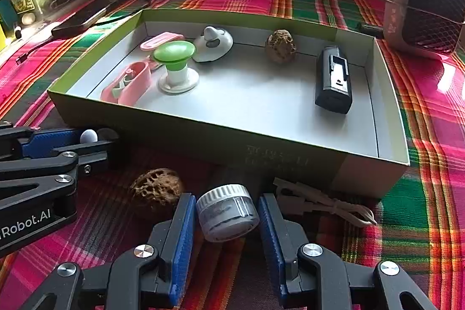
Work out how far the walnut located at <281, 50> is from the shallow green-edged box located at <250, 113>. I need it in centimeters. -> 7 centimetres
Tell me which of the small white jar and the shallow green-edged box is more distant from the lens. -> the shallow green-edged box
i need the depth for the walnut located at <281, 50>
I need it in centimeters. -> 20 centimetres
